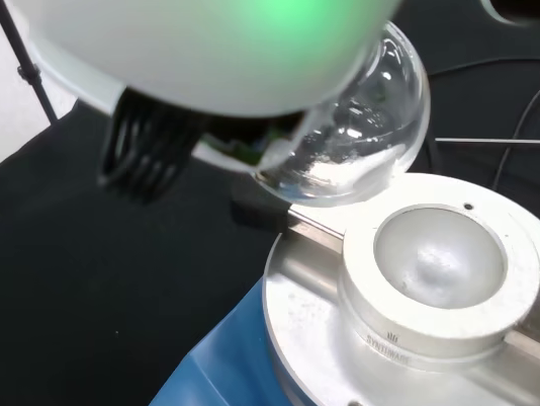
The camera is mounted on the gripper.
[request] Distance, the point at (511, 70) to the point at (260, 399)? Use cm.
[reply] around 37.6 centimetres
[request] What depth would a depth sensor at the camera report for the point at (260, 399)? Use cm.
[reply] around 27.2 centimetres
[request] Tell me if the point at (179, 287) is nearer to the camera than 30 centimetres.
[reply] no
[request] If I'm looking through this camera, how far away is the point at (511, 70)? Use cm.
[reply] around 52.0 centimetres
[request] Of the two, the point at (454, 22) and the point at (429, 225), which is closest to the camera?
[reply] the point at (429, 225)
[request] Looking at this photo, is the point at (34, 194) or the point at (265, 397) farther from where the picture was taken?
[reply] the point at (34, 194)
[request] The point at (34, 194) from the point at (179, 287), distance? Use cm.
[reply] around 13.6 centimetres
